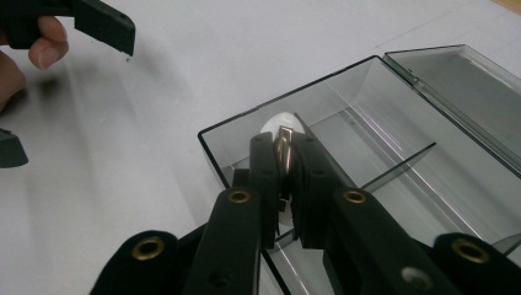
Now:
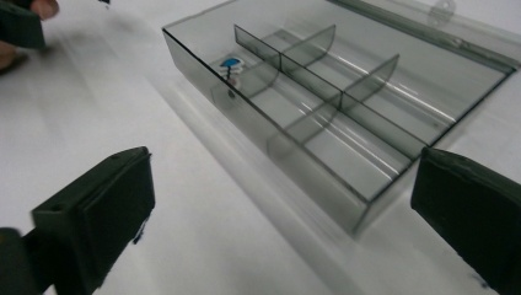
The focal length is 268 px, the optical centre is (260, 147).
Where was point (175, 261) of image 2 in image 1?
out of view
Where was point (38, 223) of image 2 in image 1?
on the gripper
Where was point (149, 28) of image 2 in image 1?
[178, 73]
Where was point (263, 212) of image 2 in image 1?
out of view
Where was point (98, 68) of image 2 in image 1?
[109, 130]
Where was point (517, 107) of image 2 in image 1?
out of view
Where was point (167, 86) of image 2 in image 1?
[193, 185]
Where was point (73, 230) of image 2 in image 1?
on the gripper
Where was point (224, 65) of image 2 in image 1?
hidden
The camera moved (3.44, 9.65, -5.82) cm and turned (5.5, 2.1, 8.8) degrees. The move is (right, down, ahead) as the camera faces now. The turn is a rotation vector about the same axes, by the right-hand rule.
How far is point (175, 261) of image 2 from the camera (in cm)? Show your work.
In image 1: out of view, so can't triangulate
Depth by eye ≈ 13.4 cm
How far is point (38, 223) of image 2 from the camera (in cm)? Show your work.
In image 1: it moves with the camera, so can't triangulate
Depth by eye ≈ 5.1 cm
